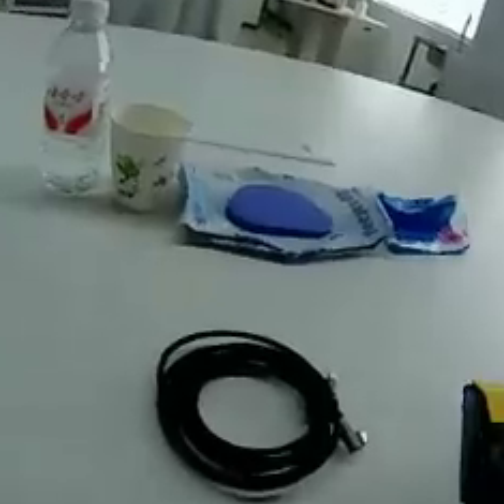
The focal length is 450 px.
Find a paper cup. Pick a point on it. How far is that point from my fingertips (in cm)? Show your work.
Where the fingertips would meet: at (202, 370), depth ≈ 12.4 cm
Paper cup: at (144, 146), depth ≈ 36.5 cm
Ahead = object depth − fingertip depth = 36.5 − 12.4 = 24.1 cm
Right of the fingertips ≈ -5.1 cm
Down from the fingertips ≈ -9.0 cm
Straight-line distance = √(ahead² + right² + down²) = √(24.1² + (-5.1)² + (-9.0)²) = 26.2 cm
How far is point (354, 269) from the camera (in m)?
0.405
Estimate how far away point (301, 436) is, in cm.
24.3
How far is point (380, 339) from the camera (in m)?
0.329
